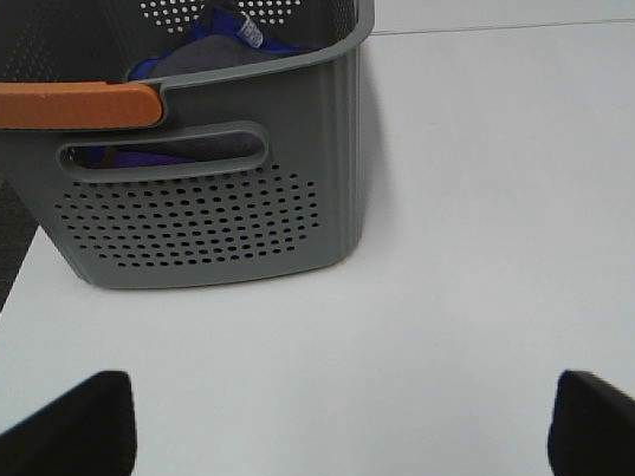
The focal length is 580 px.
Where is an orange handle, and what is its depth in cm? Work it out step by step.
Pixel: (64, 106)
Edge pixels: (65, 83), (65, 129)
Apparent size = 129 − 83 = 46 px
Physical size ≈ 2.3 cm
Distance from the camera = focal length × physical size ÷ apparent size = 580 × 2.3 ÷ 46 = 29.0 cm
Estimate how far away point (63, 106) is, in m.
0.294
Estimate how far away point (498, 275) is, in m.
0.433
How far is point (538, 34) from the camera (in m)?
0.633
